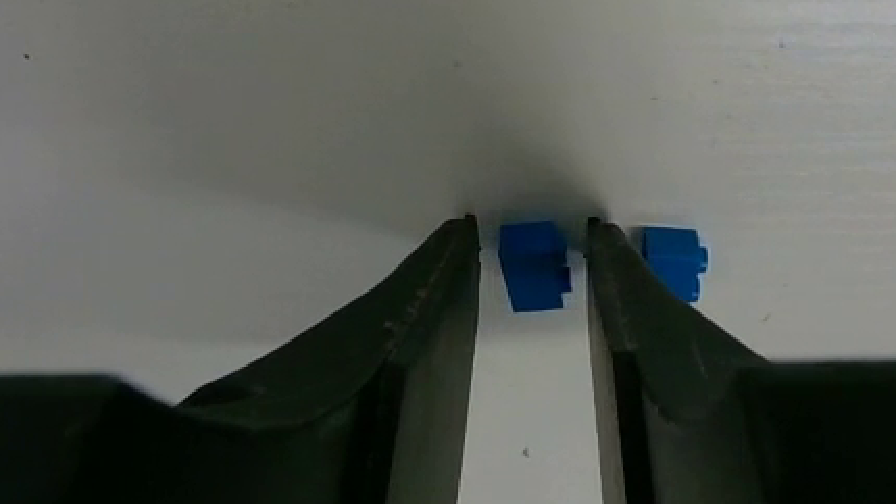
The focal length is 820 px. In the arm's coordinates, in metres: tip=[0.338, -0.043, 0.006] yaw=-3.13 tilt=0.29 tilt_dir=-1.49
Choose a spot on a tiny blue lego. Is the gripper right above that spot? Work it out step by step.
Tiny blue lego: pixel (532, 248)
Spot straight below the gripper: (529, 235)
Offset right in the image ≈ 0.001 m
Offset up in the image ≈ 0.001 m
Image right, in the arm's axes = (cos(yaw), sin(yaw)) = (cos(-3.13), sin(-3.13)) = (-1.000, -0.012)
Image up, in the arm's axes = (-sin(yaw), cos(yaw)) = (0.012, -1.000)
Move = offset right * image right + offset up * image up = 0.001 * (-1.000, -0.012) + 0.001 * (0.012, -1.000) = (-0.001, -0.001) m
Goal = tip + move = (0.338, -0.043) + (-0.001, -0.001) = (0.337, -0.044) m
Distance to move = sqrt((-0.001)^2 + (-0.001)^2) = 0.001 m
Lined up (within 0.02 m)? 0.001 < 0.02, so yes
